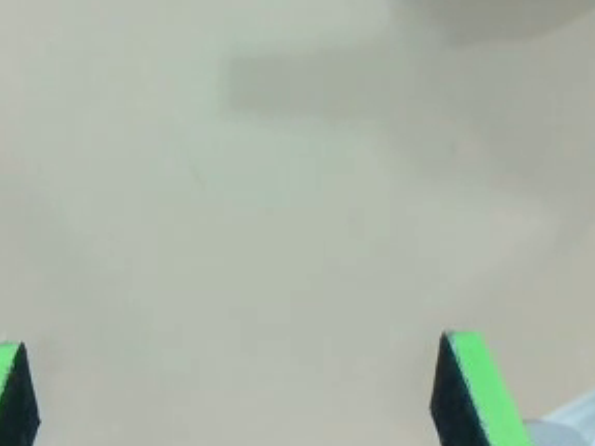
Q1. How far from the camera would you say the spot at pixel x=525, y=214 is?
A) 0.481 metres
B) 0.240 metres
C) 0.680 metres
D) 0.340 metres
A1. D

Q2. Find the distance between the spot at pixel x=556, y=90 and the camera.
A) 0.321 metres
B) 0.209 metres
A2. A

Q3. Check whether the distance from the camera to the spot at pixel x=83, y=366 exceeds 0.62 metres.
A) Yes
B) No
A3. B

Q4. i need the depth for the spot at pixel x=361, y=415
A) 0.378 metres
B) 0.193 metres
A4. A

